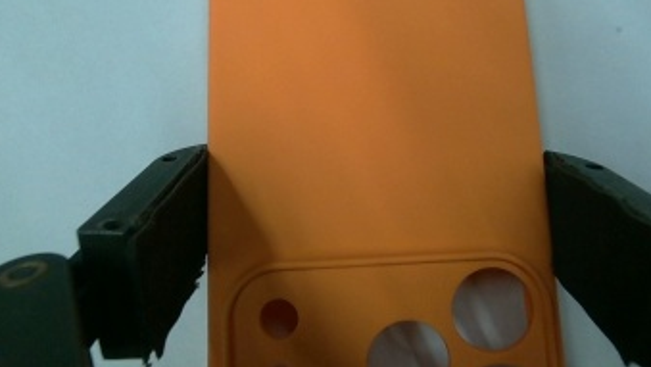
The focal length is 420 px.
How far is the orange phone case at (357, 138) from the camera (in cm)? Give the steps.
Real span ≈ 6.7 cm
Edge pixels: (210, 138), (538, 138)
Apparent span = 538 - 210 = 328 px
Distance from the camera = focal length * real span / apparent span = 420 * 6.7 / 328 = 8.6 cm
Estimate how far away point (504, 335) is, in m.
0.079
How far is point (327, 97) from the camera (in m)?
0.086
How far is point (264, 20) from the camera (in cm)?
8.9
